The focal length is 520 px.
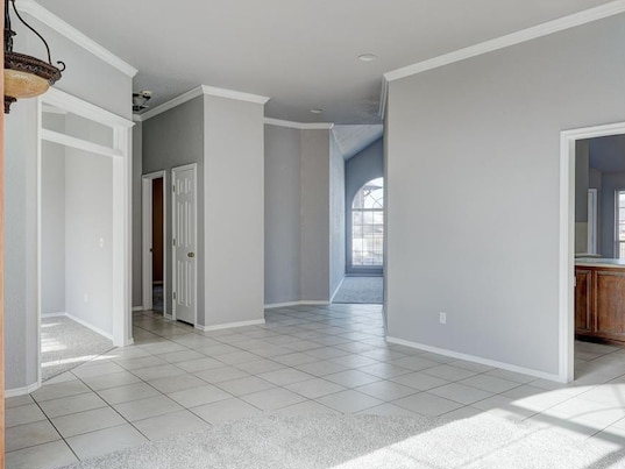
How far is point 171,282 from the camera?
23.6 ft

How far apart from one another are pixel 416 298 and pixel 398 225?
79 cm

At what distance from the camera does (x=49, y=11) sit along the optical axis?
3985 mm

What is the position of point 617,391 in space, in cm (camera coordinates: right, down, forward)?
(232, 119, 397)

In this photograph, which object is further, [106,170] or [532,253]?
[106,170]

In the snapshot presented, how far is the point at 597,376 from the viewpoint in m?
4.38

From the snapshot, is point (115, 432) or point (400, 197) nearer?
point (115, 432)

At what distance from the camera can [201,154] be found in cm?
629

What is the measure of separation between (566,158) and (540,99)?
557mm

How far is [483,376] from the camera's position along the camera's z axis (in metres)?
4.37

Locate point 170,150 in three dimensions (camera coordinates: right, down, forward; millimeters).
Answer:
(-1913, -1131, 7067)

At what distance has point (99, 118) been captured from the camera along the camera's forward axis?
4.93 m

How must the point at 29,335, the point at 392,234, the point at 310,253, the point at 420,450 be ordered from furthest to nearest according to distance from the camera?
the point at 310,253 → the point at 392,234 → the point at 29,335 → the point at 420,450

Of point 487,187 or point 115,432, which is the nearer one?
point 115,432

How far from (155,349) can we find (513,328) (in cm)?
348

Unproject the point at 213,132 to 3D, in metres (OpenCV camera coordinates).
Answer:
(-1.19, -1.24, 6.31)

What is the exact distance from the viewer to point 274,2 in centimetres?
386

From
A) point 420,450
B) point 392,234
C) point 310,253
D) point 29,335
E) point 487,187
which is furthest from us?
point 310,253

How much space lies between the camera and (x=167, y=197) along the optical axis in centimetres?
720

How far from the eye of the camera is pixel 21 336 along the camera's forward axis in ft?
12.7

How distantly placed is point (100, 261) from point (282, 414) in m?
3.50

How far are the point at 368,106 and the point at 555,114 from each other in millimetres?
3342

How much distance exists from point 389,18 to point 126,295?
3.73 m
